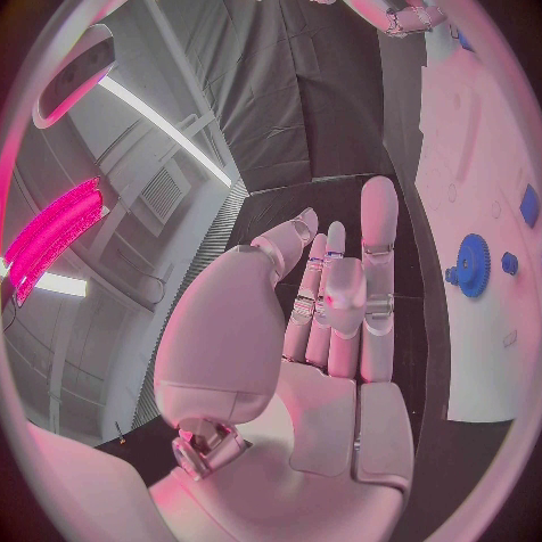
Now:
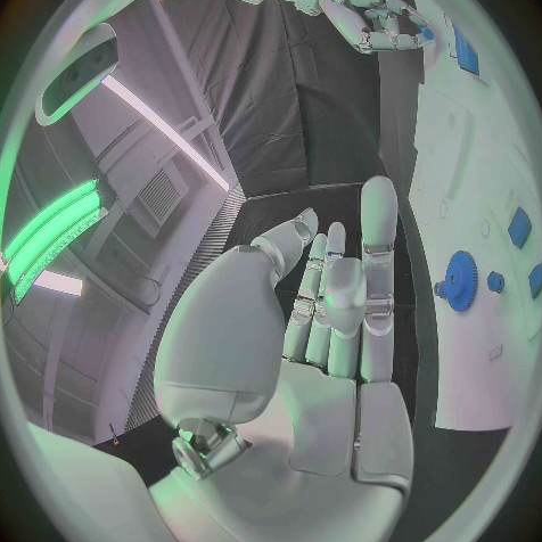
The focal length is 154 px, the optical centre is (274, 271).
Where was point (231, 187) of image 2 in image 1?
[233, 182]
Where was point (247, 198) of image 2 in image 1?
[250, 193]
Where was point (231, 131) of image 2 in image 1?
[232, 126]
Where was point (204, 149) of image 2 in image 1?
[205, 146]
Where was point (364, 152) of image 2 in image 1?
[368, 142]
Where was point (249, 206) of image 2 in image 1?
[252, 201]
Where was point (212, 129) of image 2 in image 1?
[212, 125]
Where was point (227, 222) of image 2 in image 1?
[229, 218]
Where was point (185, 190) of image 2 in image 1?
[187, 188]
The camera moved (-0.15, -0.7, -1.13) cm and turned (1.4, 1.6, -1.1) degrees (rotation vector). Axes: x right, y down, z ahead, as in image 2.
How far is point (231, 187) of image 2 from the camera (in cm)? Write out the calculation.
In image 1: (233, 182)
Lens distortion: too large to triangulate
Depth ≈ 191.8 cm
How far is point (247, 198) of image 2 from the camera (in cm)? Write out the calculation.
In image 1: (250, 193)
Lens distortion: too large to triangulate
Depth ≈ 154.5 cm
